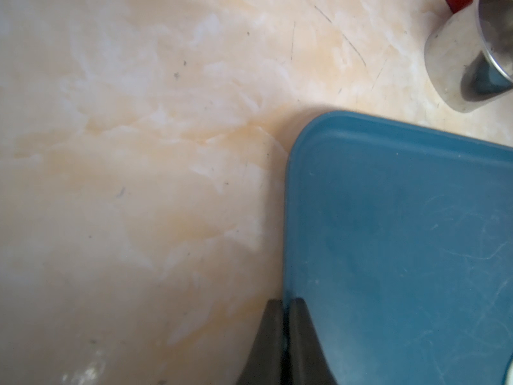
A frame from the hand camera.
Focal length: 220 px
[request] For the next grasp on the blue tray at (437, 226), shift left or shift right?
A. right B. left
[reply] A
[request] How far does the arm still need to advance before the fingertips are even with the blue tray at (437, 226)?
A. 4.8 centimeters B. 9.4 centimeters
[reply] A
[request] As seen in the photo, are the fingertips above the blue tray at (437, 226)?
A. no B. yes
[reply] A
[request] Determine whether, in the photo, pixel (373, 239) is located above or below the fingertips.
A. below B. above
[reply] B
